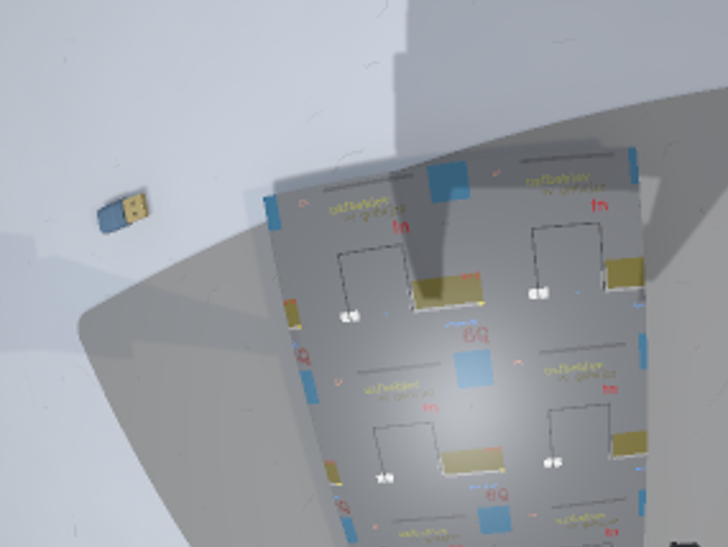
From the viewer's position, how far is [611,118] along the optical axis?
20.8 centimetres

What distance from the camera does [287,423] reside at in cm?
26.9

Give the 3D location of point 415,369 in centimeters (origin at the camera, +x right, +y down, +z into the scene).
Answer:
(2.2, 4.2, 23.5)

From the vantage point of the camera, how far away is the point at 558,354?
22.0 centimetres

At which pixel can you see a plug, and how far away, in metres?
(121, 213), 0.260 metres

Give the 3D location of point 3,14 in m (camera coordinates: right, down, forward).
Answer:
(-0.230, -0.170, 0.269)

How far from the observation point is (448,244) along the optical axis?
222 mm

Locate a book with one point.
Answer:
(478, 369)

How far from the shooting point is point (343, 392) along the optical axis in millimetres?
245

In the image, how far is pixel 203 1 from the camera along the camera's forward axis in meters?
0.241

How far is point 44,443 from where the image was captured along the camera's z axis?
1.046 ft

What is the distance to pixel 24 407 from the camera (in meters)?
0.317
